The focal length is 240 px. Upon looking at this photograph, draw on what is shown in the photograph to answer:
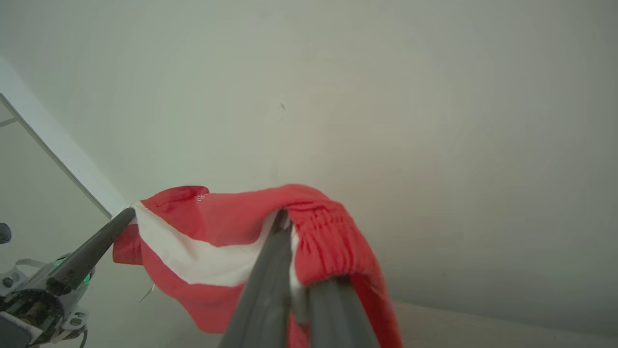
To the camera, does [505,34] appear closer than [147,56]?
Yes

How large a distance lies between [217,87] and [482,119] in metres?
0.307

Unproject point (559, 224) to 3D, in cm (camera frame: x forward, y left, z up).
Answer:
(23.7, -26.4, -5.5)

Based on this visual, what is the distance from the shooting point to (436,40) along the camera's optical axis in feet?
0.647

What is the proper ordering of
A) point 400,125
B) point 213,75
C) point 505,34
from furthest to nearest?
1. point 213,75
2. point 400,125
3. point 505,34

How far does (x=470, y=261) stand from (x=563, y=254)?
97mm

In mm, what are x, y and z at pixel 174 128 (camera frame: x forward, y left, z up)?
(403, 228, 74)

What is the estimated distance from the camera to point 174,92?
1.171 feet

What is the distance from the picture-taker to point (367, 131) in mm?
267

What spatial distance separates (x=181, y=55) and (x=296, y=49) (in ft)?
0.568

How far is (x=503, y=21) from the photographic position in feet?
0.567

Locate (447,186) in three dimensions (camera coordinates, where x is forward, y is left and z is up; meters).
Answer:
(0.264, -0.157, -0.016)

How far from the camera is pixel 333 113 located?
0.889ft

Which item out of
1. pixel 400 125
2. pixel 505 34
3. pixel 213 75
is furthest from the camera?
pixel 213 75

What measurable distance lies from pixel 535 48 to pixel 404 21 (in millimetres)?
102

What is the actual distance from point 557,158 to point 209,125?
41.3 centimetres

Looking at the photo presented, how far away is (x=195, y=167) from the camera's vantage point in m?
0.439

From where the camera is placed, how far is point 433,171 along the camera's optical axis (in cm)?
26.2

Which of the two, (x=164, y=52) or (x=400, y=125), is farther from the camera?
(x=164, y=52)

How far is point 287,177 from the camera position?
0.357 meters

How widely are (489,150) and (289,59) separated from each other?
223mm

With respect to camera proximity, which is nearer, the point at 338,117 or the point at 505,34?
the point at 505,34

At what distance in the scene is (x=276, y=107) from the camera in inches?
11.73
